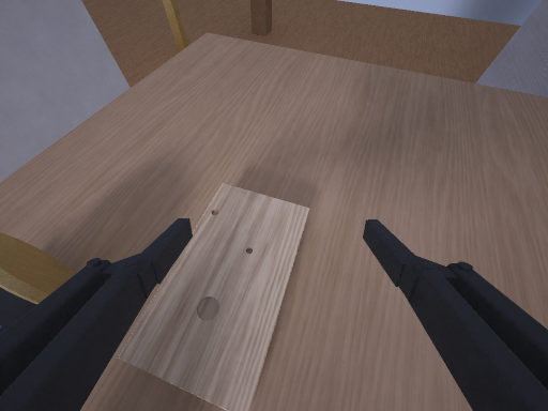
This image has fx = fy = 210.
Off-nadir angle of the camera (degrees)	32
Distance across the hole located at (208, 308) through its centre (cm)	1.5
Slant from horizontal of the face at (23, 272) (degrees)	90
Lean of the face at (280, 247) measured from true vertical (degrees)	90
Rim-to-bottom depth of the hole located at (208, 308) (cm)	0.5
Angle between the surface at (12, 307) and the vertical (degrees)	35
